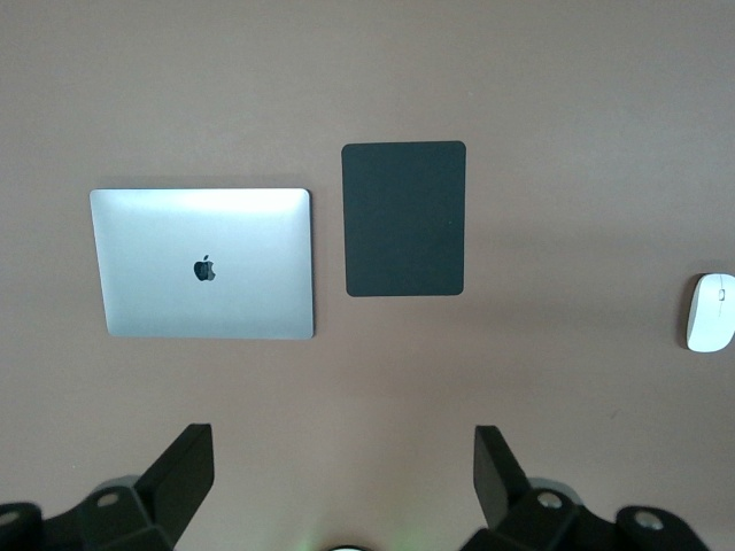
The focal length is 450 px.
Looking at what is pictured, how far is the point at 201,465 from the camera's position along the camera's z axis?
0.468 feet

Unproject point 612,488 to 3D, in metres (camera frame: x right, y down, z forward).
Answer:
(0.374, 0.323, 0.683)

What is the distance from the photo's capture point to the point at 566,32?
55.2 centimetres

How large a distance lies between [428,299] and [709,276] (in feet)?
1.243

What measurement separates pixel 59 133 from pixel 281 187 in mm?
309

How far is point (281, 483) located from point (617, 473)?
20.47 inches

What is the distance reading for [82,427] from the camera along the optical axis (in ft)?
2.254

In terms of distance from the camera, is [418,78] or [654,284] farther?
[654,284]

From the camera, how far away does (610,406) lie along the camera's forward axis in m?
0.656

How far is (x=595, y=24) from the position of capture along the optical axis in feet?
1.802

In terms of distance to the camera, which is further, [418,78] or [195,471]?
[418,78]

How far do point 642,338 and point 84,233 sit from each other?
2.649 feet

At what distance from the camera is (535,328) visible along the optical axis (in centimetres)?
63.4

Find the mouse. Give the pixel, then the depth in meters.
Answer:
(711, 310), 0.597 meters

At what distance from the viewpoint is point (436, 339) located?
641 millimetres

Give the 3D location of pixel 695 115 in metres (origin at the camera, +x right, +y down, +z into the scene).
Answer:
(0.418, -0.213, 0.568)

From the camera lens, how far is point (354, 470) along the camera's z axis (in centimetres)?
68.9

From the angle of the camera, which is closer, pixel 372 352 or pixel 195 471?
pixel 195 471
